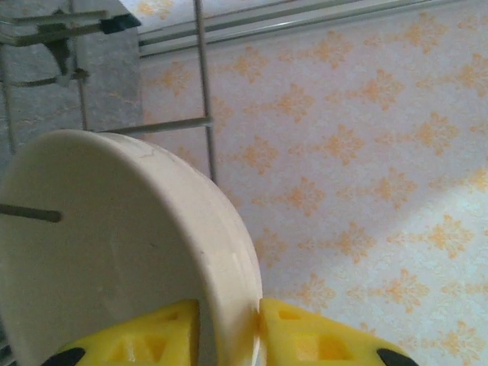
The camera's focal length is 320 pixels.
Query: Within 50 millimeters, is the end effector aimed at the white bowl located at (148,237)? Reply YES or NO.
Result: YES
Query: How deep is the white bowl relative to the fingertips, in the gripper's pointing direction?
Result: 45 millimeters
